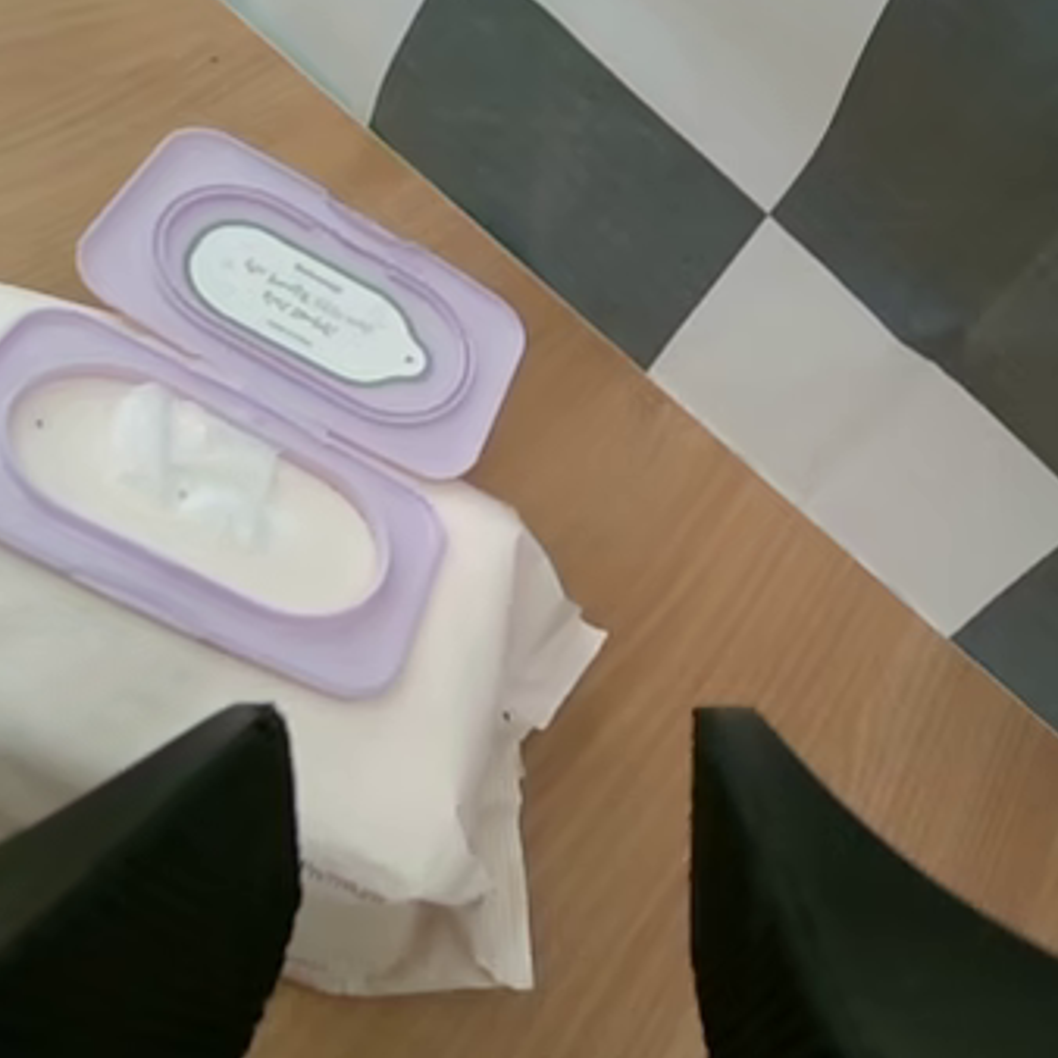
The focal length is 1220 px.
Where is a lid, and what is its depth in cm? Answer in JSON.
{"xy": [323, 314], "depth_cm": 32.2}
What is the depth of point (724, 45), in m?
0.408
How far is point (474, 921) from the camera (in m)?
0.267
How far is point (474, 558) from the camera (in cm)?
30.0
